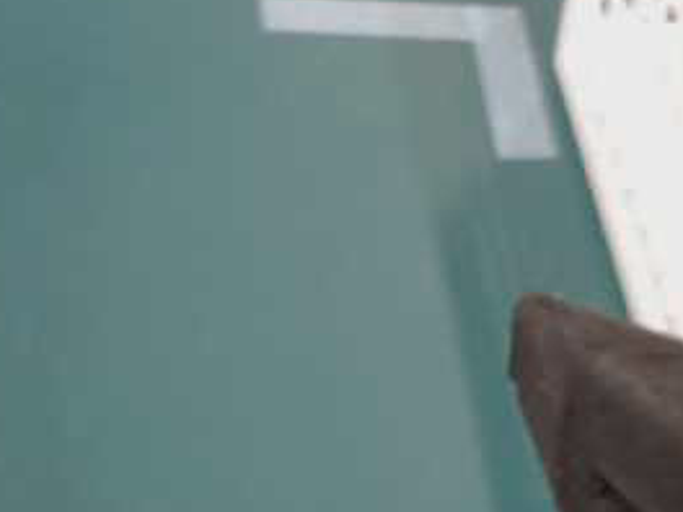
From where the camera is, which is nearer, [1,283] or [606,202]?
[1,283]

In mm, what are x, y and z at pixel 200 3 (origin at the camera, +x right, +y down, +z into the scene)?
(-46, -82, 545)

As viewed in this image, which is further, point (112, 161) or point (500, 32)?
point (500, 32)

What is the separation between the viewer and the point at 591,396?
0.135 m

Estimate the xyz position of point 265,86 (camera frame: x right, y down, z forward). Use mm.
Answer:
(-24, -53, 523)

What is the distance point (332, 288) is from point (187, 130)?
7.3 centimetres

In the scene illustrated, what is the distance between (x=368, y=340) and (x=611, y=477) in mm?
326

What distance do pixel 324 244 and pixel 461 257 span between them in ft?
0.129

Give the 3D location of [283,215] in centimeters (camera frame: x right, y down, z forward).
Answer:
(-1.7, -1.2, 48.5)

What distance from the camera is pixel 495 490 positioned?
1.411 ft

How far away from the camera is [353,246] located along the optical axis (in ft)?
1.578

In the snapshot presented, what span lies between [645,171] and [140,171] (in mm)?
143

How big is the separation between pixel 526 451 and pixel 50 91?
182mm

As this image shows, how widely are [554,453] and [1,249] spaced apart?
13.20 inches

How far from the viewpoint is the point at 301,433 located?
433 mm

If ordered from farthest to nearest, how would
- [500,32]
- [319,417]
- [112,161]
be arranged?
[500,32]
[112,161]
[319,417]

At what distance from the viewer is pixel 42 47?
0.521 m

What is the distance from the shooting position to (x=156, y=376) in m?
0.439

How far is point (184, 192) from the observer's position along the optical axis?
48.6 cm

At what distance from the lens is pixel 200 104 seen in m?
0.513

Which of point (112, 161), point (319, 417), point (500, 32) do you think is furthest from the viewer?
point (500, 32)

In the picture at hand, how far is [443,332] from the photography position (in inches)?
18.24
